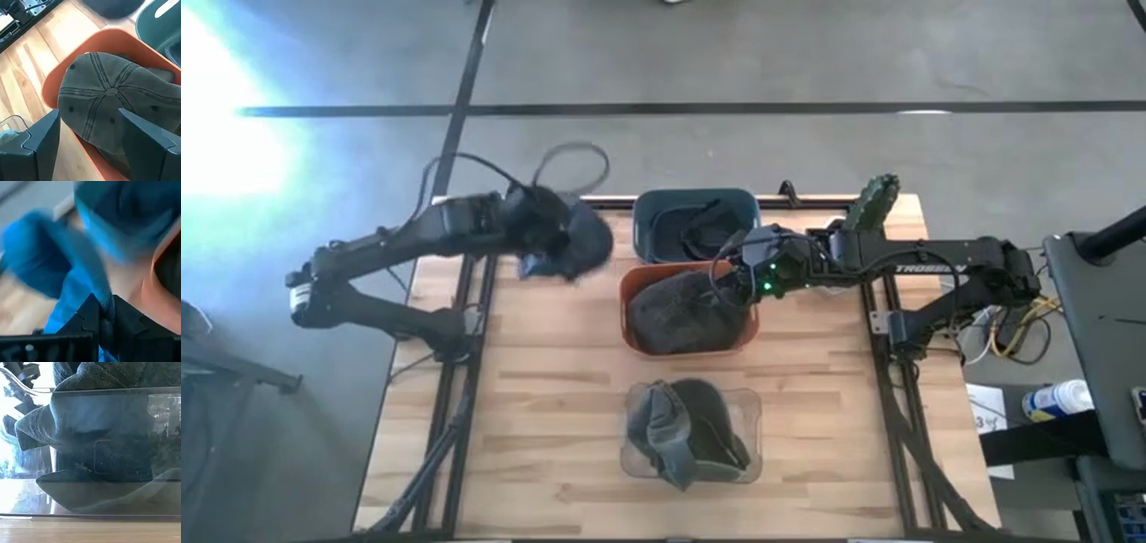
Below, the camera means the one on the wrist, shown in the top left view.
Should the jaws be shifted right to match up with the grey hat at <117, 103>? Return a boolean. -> True
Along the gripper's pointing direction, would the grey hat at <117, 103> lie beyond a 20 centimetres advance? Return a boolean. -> False
